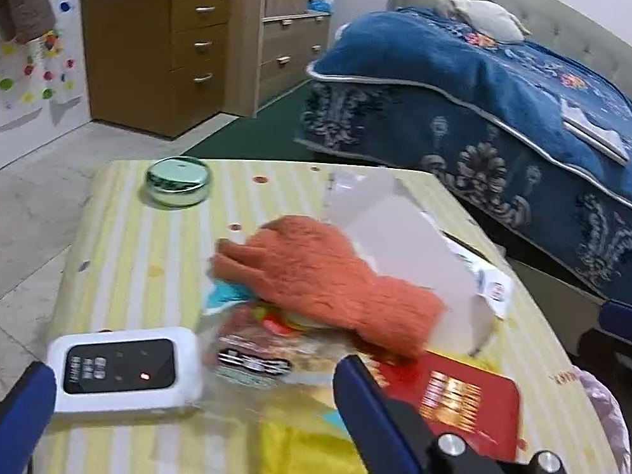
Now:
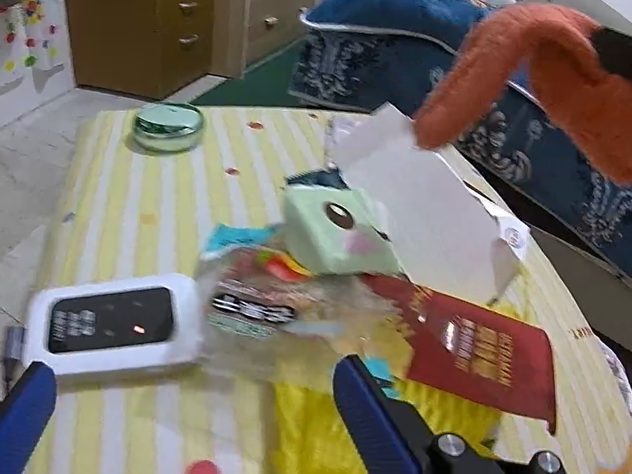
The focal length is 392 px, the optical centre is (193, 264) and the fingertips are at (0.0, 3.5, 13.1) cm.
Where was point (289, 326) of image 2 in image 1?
[286, 377]
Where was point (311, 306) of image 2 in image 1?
[301, 359]
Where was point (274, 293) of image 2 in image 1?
[270, 347]
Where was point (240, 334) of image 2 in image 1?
[243, 385]
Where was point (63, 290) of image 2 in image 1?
[78, 337]
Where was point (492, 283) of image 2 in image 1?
[470, 336]
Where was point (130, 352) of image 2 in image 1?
[136, 396]
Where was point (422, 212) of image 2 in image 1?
[408, 268]
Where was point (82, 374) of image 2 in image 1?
[93, 413]
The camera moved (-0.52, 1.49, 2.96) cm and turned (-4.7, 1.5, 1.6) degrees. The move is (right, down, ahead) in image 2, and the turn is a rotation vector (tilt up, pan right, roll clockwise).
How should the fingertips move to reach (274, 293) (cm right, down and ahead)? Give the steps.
Same point in image 1: (270, 347)
Lens distortion: too large to triangulate
Depth by eye ≈ 20.1 cm
Right of the camera = (x − centre x) × depth ÷ focal length = (274 − 193) × 20.1 ÷ 392 = 4.2 cm
Down from the camera = (y − centre y) × depth ÷ focal length = (293 − 264) × 20.1 ÷ 392 = 1.5 cm
From the fingertips = (right, down, depth) − fingertips = (4.2, 1.5, 20.1) − (0.0, 3.5, 13.1) = (4.2, -2.0, 7.0) cm
If I closed now, would that point be between the fingertips? no
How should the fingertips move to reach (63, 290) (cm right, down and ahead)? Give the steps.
Same point in image 1: (78, 337)
Lens distortion: too large to triangulate
Depth by eye ≈ 21.8 cm
Right of the camera ≈ -7.6 cm
Down from the camera ≈ 1.5 cm
From the fingertips = (right, down, depth) − fingertips = (-7.6, 1.5, 21.8) − (0.0, 3.5, 13.1) = (-7.6, -2.0, 8.7) cm
If I closed now, would that point be between the fingertips? no
